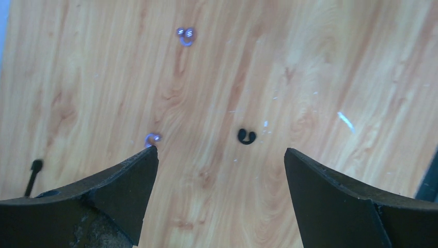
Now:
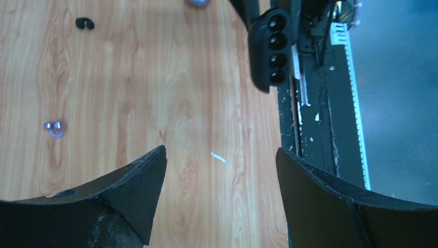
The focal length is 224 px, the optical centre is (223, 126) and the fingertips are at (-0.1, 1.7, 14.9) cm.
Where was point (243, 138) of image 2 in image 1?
[389, 108]
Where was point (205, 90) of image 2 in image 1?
[362, 31]
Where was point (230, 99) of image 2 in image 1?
[393, 51]
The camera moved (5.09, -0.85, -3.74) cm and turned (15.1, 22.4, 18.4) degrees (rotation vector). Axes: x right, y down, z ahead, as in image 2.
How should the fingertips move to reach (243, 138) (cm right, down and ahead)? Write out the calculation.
Match in image 1: (389, 108)
Lens distortion: small
Without the rotation = (389, 108) rotated by (-15.1, -22.4, -18.4) degrees = (277, 135)
Shift in x = 277 − 243 = 34 px
Pixels from centre = 277 − 223 = 54 px
Depth = (focal length × move right − pixels from centre × move ahead) ÷ shift = (224 × 5.09 − 54 × (-3.74)) ÷ 34 = (1140.16 − (-201.96)) ÷ 34 = 1342.12 ÷ 34 = 39.5 cm
Right of the camera = (x − centre x) × depth ÷ focal length = (243 − 223) × 39.5 ÷ 224 = 3.5 cm
Down from the camera = (y − centre y) × depth ÷ focal length = (138 − 126) × 39.5 ÷ 224 = 2.1 cm
From the fingertips = (right, down, depth) − fingertips = (3.5, 2.1, 39.5) − (-0.1, 1.7, 14.9) = (3.6, 0.4, 24.6) cm
Between the fingers? no
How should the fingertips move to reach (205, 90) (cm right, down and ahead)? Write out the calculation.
Match in image 1: (362, 31)
Lens distortion: small
Without the rotation = (362, 31) rotated by (-15.1, -22.4, -18.4) degrees = (235, 83)
Shift in x = 235 − 205 = 30 px
Pixels from centre = 235 − 223 = 12 px
Depth = (focal length × move right − pixels from centre × move ahead) ÷ shift = (224 × 5.09 − 12 × (-3.74)) ÷ 30 = (1140.16 − (-44.88)) ÷ 30 = 1185.04 ÷ 30 = 39.5 cm
Right of the camera ≈ -3.0 cm
Down from the camera ≈ -6.2 cm
From the fingertips = (right, down, depth) − fingertips = (-3.0, -6.2, 39.5) − (-0.1, 1.7, 14.9) = (-2.9, -7.9, 24.6) cm
Between the fingers? no
